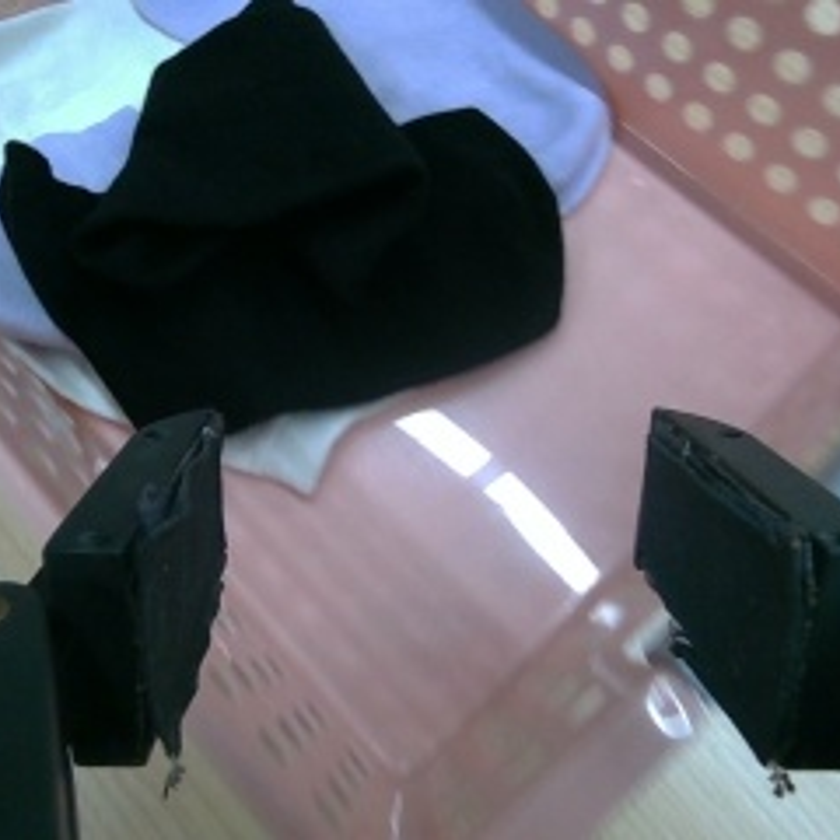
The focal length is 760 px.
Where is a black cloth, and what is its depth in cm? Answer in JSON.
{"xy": [302, 239], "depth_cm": 20.2}
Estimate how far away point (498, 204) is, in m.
0.22
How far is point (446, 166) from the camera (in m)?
0.23
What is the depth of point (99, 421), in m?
0.23
